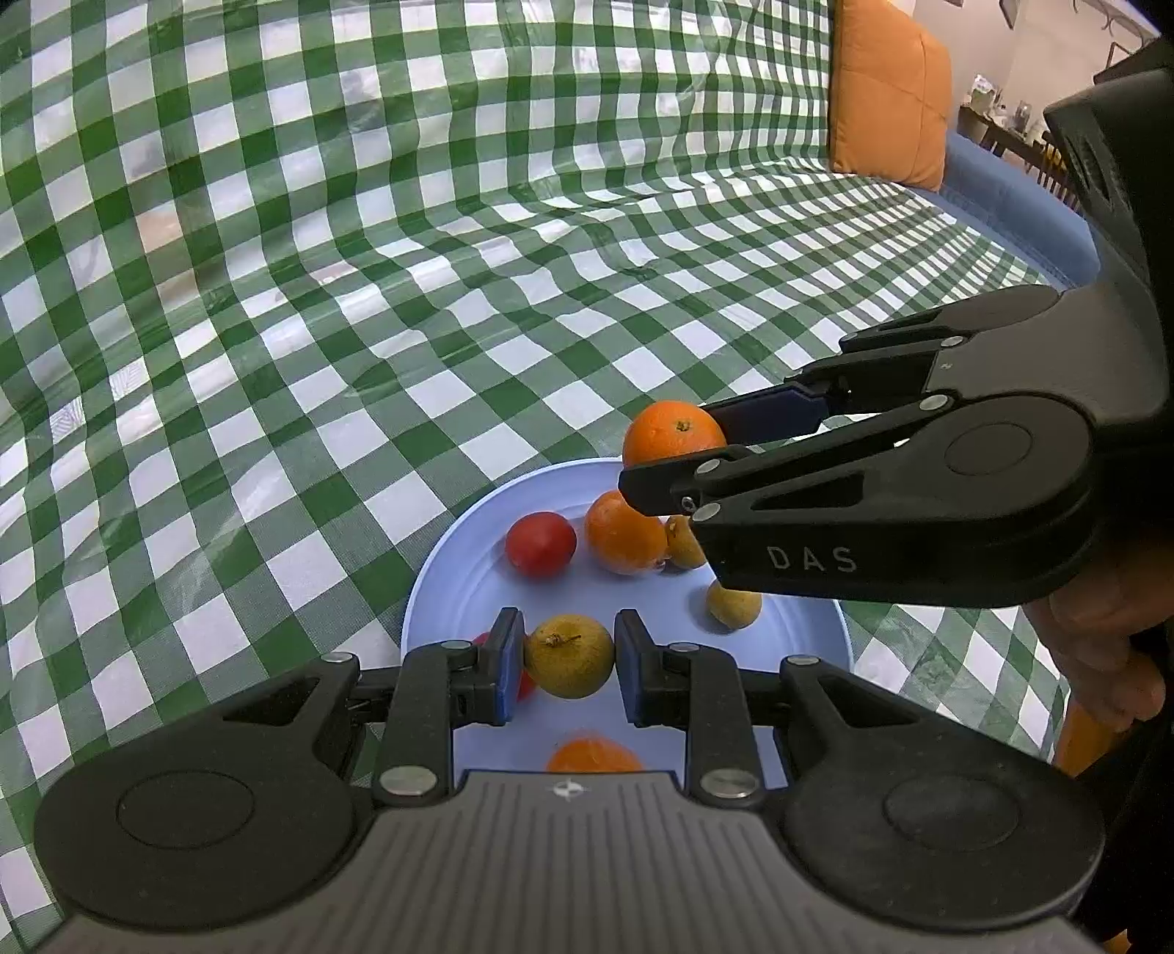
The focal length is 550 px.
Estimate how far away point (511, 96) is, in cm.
42.1
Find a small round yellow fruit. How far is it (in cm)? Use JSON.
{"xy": [571, 655], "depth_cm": 13.6}
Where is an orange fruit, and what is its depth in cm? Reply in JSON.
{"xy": [588, 756], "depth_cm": 18.4}
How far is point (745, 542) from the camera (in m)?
0.109
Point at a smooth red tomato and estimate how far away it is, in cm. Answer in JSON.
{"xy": [541, 544], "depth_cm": 24.9}
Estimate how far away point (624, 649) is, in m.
0.126
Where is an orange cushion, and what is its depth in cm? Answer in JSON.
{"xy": [888, 92], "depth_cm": 71.5}
